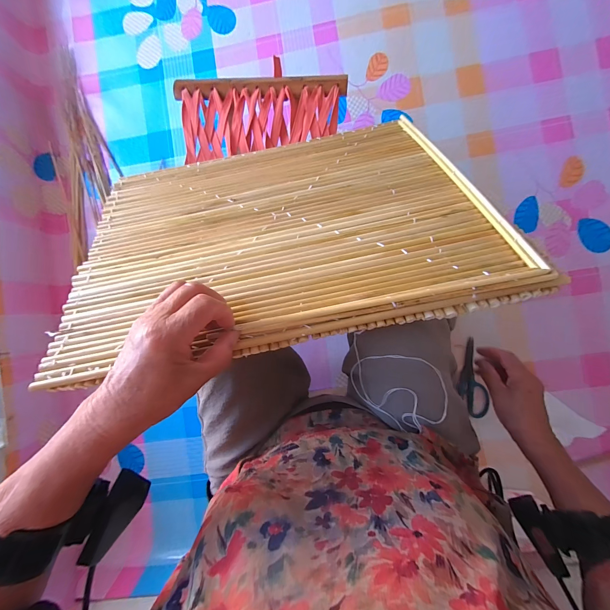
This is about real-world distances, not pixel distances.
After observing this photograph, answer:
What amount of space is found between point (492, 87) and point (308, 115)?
0.540 meters

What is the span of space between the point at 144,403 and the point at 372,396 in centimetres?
27.1

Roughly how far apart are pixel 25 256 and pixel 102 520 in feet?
2.347

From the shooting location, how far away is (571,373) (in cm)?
62.1

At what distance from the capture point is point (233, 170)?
411mm

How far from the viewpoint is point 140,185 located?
1.376ft

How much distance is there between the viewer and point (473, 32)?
0.652 metres

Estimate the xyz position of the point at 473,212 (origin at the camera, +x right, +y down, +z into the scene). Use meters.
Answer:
(0.189, -0.104, 0.309)

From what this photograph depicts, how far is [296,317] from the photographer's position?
0.820 feet

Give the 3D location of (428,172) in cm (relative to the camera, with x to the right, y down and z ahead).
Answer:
(16.1, -17.3, 36.0)

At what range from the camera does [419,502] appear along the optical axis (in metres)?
0.219

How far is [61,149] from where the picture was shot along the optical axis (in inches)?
28.27

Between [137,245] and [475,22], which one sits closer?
[137,245]

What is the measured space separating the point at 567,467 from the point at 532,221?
0.539 m

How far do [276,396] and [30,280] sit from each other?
69.5 cm

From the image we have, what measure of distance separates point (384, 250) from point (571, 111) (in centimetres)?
73.7

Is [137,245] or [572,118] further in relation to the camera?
[572,118]

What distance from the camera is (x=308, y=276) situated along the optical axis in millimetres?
285

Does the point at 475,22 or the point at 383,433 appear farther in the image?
the point at 475,22

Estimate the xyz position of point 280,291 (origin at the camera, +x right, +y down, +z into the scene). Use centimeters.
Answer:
(-2.5, -1.4, 27.7)

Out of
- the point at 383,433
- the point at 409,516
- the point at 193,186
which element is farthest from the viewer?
the point at 193,186

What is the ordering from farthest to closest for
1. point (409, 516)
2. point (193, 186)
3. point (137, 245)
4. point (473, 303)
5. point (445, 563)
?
1. point (193, 186)
2. point (137, 245)
3. point (473, 303)
4. point (409, 516)
5. point (445, 563)

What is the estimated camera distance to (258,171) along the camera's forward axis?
0.404 m
